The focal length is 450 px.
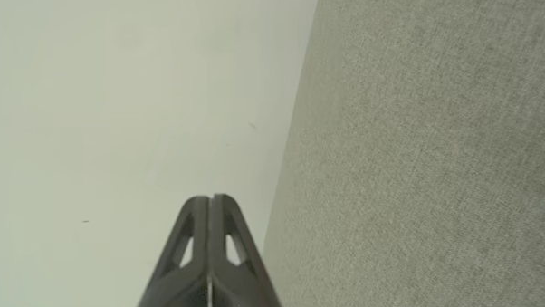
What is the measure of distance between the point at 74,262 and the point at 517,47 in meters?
0.678

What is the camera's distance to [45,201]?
0.635m

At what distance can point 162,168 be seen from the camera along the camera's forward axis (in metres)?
0.645

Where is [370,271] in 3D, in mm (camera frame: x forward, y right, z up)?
(270, 59, -72)

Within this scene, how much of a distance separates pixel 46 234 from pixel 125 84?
0.275 meters

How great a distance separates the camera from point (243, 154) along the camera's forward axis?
0.657 meters

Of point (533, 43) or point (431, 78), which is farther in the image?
point (431, 78)

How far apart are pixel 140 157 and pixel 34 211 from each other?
0.191m

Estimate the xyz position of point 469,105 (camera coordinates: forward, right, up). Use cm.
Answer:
(21.2, 8.8, 2.1)

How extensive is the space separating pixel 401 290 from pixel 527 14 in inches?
5.51

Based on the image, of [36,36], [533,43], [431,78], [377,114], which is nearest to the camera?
[533,43]

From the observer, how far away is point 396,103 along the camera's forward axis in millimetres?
273

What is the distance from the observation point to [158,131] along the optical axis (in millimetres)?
624

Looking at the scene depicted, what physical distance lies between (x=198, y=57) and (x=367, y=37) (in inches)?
12.58

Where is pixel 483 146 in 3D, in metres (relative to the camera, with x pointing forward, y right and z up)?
(0.200, 0.090, 0.003)

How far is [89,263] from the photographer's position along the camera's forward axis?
681 mm

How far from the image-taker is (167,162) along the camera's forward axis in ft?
2.105

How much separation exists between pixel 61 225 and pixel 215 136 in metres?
0.283

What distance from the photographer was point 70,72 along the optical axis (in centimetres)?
57.9

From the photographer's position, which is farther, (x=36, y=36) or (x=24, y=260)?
(x=24, y=260)

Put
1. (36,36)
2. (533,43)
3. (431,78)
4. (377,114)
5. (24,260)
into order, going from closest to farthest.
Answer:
(533,43) < (431,78) < (377,114) < (36,36) < (24,260)

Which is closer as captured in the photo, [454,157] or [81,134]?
[454,157]

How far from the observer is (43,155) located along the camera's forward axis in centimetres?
61.0
